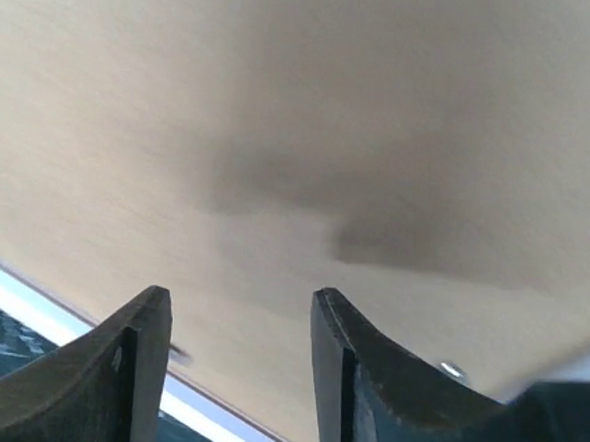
Find the distance between pixel column 21, row 216 and the camera.
Answer:
20.7 cm.
From the camera's point of view, is pixel column 290, row 195 more than 10 cm away? Yes or no?
Answer:
Yes.
Could you estimate how far pixel column 323, row 181 is from the camera?
Answer:
15.1 cm.
Please report the distance between the lens and pixel column 461, row 413.
Answer:
7.1 cm.
Relative to the camera, is pixel column 163, row 54 farther off than pixel column 114, row 435? Yes or no?
Answer:
Yes.
Let me know the depth of pixel column 159, row 270.
Answer:
19.9 cm.
